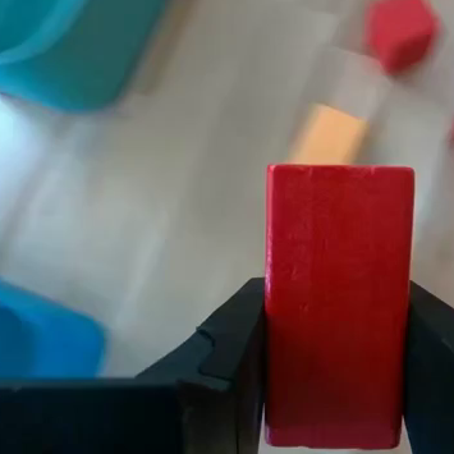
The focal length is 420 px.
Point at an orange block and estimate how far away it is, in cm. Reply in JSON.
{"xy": [334, 129], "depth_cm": 22.5}
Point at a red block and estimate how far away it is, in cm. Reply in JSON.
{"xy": [340, 206], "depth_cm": 8.3}
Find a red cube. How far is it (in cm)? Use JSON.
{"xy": [403, 21], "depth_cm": 21.9}
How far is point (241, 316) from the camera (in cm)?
8.1
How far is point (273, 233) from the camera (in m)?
0.084
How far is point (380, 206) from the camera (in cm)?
8.3
